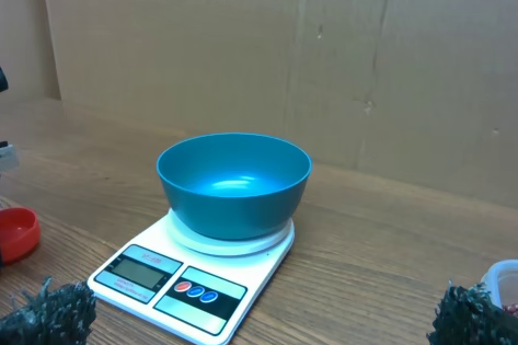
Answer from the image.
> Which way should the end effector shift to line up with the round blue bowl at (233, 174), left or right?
left
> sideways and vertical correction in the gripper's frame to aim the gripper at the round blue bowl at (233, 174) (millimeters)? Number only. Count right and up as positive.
-48, -124
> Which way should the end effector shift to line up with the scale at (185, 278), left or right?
left
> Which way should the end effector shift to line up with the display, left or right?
left
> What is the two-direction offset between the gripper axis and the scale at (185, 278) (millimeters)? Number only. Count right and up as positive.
-80, -160
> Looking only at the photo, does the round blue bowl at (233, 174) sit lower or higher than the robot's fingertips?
higher
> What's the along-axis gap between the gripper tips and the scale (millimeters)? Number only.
193
